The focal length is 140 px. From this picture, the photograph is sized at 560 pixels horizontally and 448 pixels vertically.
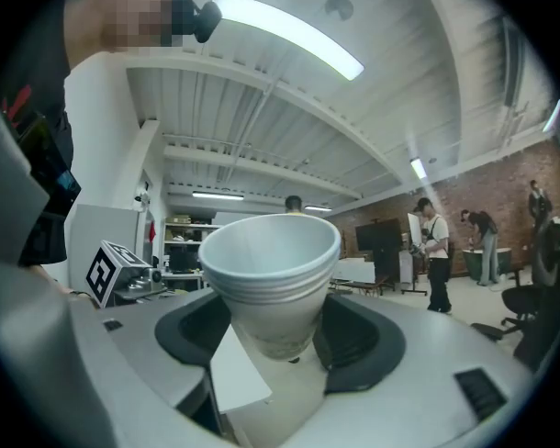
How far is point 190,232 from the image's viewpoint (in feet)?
11.745

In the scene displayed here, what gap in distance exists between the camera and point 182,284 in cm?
237.5

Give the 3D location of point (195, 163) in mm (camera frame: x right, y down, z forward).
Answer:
(-1697, -1209, 2374)

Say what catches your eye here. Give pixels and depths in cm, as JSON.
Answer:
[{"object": "cups", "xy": [270, 284], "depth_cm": 5.7}]

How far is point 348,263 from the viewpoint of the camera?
1694 millimetres

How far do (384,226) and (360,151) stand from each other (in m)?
2.062

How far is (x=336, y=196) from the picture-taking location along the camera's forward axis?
452.5cm

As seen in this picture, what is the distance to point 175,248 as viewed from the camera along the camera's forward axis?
10.102 ft

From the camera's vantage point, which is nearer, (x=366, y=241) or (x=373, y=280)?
(x=373, y=280)

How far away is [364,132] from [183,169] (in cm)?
354.7

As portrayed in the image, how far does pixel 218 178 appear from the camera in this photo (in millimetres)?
3056

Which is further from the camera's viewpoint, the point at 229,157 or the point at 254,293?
the point at 229,157

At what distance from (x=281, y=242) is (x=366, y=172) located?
392.1 centimetres

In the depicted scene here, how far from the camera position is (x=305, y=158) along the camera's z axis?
2568mm

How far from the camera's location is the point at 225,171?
9.179 ft

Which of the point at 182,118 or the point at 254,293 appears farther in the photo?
the point at 182,118

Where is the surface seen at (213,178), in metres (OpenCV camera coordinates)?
(-1.587, -1.088, 3.016)

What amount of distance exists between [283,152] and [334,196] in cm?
281.4
